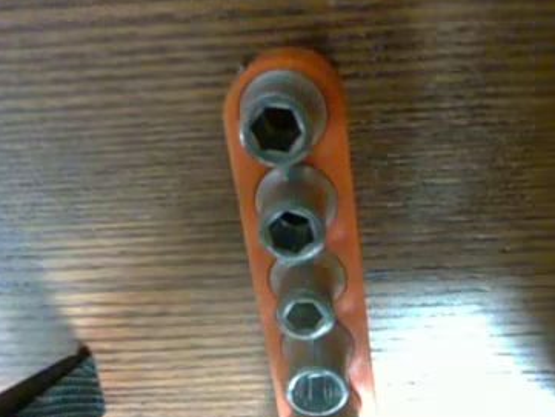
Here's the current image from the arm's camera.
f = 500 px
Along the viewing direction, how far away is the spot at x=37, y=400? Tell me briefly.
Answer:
The estimated depth of the spot at x=37, y=400 from the camera is 0.081 m.
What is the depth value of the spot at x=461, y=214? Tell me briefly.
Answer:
From the viewpoint of this photo, the spot at x=461, y=214 is 0.081 m away.
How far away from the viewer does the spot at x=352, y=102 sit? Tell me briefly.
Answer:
The spot at x=352, y=102 sits 0.075 m from the camera.
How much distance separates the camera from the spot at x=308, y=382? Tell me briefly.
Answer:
Relative to the camera, the spot at x=308, y=382 sits at a depth of 0.072 m.
